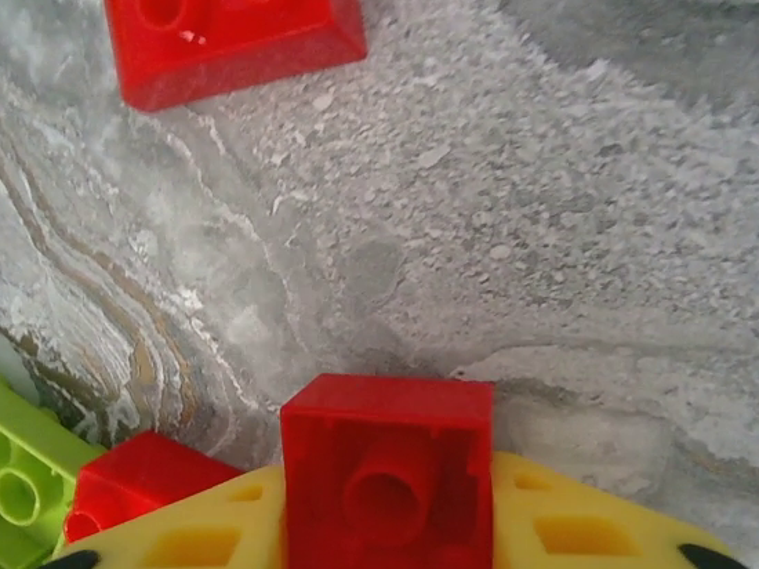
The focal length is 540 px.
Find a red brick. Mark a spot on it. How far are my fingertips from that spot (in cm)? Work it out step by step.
Where the fingertips would meet: at (386, 489), depth ≈ 9.3 cm
Red brick: at (387, 492), depth ≈ 8.1 cm
Ahead = object depth - fingertip depth = 8.1 - 9.3 = -1.2 cm
Right of the fingertips ≈ 0.0 cm
Down from the fingertips ≈ -0.4 cm
Distance = √(ahead² + right² + down²) = √((-1.2)² + 0.0² + (-0.4)²) = 1.3 cm
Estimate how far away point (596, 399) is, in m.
0.093
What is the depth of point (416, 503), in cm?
7.8
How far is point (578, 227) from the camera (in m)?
0.090
